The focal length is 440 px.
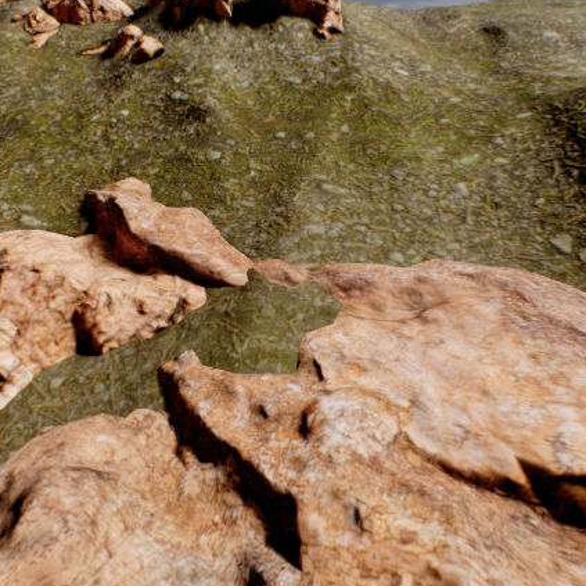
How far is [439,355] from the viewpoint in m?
22.2

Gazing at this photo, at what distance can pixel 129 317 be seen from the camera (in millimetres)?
26103

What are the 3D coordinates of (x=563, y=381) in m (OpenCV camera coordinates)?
(11.42, 3.64, 20.51)

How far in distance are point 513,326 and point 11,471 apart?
933 inches

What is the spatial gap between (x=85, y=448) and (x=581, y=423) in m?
20.2

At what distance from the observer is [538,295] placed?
82.1 feet

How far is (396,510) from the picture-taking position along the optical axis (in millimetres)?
15076

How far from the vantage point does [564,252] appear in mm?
28877

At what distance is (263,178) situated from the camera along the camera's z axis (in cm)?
3571

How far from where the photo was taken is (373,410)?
19074 millimetres

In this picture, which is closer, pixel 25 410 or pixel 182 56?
pixel 25 410

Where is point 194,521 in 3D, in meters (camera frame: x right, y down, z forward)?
(-3.66, 8.22, 16.76)

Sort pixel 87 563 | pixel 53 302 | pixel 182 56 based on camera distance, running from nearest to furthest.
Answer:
pixel 87 563 < pixel 53 302 < pixel 182 56

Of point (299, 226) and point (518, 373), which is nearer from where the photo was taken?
point (518, 373)

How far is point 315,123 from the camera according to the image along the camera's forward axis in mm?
40491

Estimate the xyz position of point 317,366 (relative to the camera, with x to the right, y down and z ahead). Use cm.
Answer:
(114, 353, 2271)

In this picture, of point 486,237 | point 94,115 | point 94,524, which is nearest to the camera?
point 94,524

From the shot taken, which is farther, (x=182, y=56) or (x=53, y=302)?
(x=182, y=56)

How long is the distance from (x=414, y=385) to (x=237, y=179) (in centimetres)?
2267

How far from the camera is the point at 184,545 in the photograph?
52.1 ft

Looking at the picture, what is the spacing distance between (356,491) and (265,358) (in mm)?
9180

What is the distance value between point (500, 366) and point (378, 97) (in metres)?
31.4

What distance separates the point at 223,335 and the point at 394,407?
32.6ft
